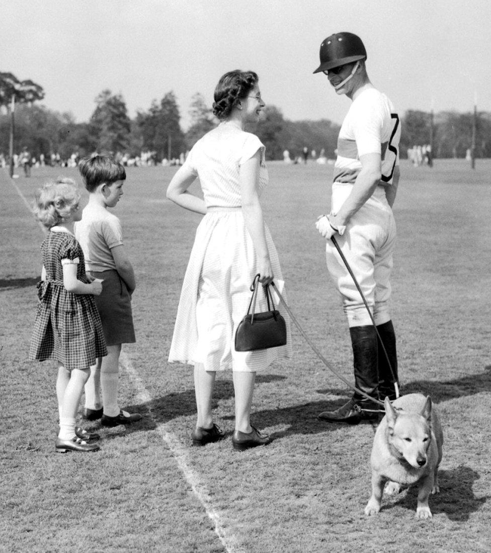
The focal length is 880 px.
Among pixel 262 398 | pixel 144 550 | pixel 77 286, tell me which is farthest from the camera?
pixel 262 398

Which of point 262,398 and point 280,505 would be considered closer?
point 280,505

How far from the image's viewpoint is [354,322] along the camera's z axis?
18.6ft

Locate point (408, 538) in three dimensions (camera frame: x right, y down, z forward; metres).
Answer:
(0.73, 1.17, 3.94)

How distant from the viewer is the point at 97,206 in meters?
5.50

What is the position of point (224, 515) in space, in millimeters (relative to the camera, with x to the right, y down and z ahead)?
(-99, 1133, 4191)

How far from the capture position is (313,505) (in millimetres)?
4320

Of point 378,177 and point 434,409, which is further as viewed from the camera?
point 378,177

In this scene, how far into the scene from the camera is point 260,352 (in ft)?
16.8

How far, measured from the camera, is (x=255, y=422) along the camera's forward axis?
18.9ft

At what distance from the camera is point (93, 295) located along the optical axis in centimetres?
530

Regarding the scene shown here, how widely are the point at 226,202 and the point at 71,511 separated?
1883 millimetres

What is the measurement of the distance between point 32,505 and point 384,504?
1.72 meters

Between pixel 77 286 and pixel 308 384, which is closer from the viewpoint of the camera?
pixel 77 286

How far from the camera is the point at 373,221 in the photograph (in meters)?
5.58

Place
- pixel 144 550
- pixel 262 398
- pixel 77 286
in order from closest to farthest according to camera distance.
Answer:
pixel 144 550, pixel 77 286, pixel 262 398

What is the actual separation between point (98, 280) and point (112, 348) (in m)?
0.56

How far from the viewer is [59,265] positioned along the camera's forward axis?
16.7ft

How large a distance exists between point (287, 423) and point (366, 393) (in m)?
0.55

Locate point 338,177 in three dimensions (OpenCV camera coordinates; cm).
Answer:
(60, -64, 570)

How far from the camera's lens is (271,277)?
16.4 feet

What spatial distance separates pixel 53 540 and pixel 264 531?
94 cm

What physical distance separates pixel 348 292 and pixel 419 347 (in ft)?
9.26
